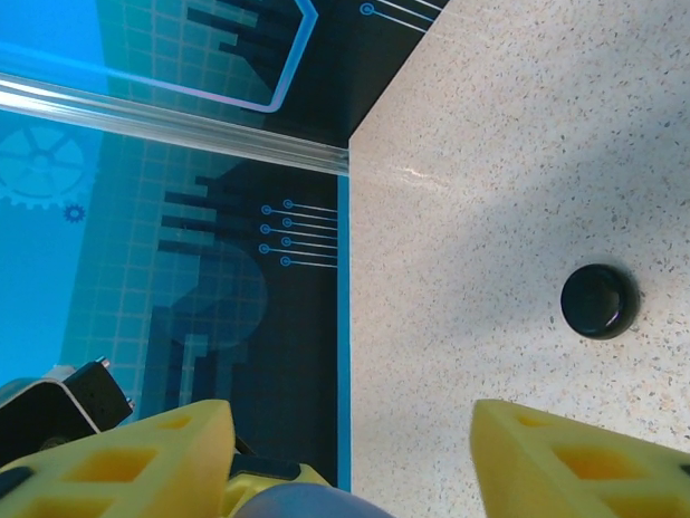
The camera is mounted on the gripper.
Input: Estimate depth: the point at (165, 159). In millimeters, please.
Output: Roughly 744 millimeters
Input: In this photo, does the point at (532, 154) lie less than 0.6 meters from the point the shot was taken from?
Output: Yes
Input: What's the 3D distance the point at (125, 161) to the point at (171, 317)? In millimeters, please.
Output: Roughly 272 millimeters
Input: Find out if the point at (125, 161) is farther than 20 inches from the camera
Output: Yes
